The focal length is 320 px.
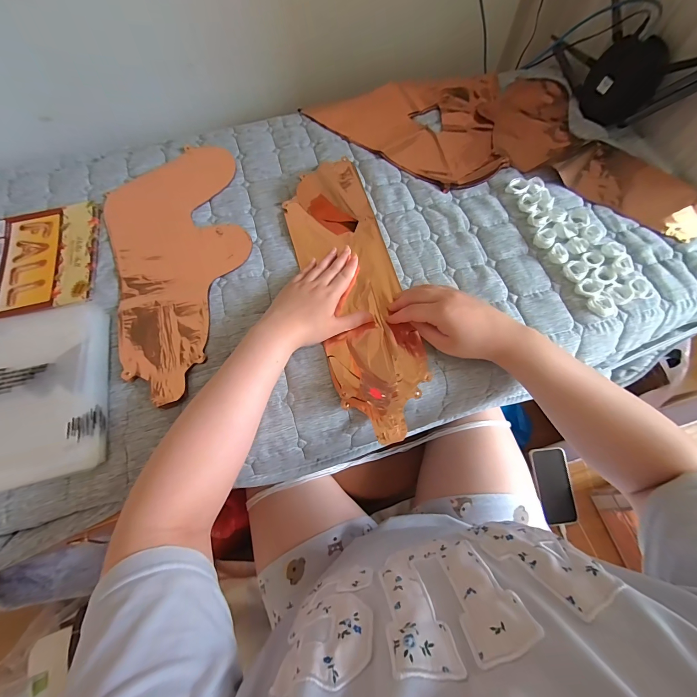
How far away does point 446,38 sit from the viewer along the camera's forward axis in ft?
2.049

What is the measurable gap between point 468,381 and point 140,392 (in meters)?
0.418

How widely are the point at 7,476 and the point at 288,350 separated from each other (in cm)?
38.7

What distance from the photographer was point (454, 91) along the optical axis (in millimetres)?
626

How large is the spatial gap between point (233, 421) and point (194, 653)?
179 mm

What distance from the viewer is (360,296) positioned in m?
0.447

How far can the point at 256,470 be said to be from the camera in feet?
1.324

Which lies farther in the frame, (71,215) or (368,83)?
(368,83)

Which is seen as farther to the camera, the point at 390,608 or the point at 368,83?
the point at 368,83

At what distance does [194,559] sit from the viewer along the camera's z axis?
0.267m

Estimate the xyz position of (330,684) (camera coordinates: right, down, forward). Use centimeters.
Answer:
(-1.1, 21.2, 19.9)

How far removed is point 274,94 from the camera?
704mm

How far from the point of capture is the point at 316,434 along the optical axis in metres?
0.392

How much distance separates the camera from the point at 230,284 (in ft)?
1.509

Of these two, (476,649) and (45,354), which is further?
(45,354)

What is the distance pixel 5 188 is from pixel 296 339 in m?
0.599

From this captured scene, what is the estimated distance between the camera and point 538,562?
253 mm

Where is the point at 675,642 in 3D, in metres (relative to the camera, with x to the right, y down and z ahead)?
(0.183, 0.165, 0.177)

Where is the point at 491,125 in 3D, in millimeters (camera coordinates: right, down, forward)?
(253, -396, 561)

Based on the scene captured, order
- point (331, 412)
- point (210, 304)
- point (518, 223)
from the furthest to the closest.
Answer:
point (518, 223), point (210, 304), point (331, 412)

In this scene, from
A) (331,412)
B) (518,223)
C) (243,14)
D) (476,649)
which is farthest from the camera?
(243,14)

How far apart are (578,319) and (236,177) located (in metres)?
0.572

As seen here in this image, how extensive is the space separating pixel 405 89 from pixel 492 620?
2.695ft
